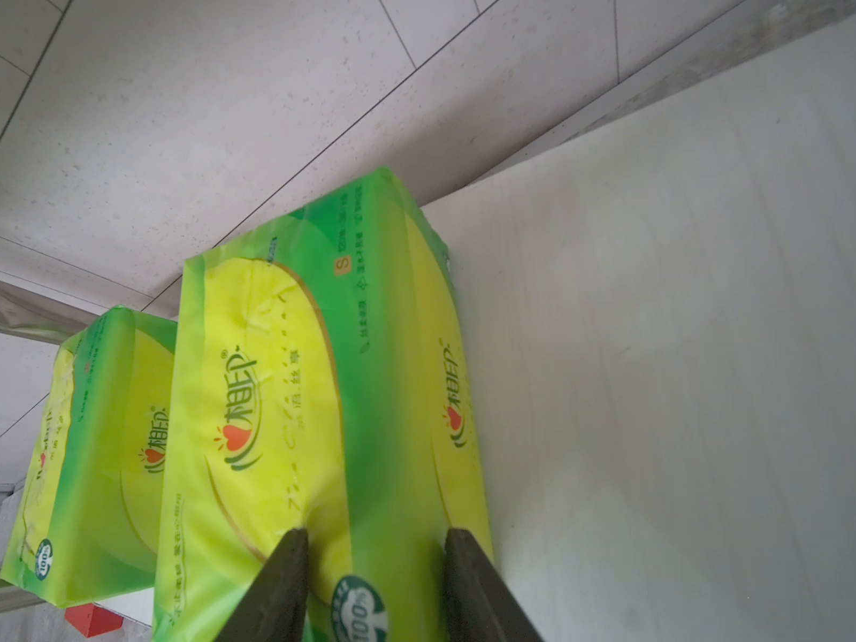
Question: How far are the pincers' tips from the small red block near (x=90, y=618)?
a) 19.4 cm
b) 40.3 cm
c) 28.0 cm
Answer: b) 40.3 cm

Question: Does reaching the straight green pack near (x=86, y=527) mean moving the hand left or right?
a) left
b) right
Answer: a) left

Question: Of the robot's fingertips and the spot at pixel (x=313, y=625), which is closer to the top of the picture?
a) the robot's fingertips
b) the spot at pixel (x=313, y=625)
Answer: a) the robot's fingertips

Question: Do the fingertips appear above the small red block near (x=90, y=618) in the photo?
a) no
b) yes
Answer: b) yes

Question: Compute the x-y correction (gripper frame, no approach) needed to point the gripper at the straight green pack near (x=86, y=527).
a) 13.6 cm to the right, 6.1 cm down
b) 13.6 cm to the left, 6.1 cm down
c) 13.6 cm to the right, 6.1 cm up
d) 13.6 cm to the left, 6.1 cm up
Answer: b) 13.6 cm to the left, 6.1 cm down

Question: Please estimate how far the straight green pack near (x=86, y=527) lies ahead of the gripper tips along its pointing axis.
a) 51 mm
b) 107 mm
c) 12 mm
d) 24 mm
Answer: a) 51 mm

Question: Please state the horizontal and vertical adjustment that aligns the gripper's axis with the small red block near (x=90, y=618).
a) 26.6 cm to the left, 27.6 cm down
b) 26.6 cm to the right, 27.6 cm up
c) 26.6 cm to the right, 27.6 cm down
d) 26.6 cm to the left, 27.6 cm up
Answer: a) 26.6 cm to the left, 27.6 cm down

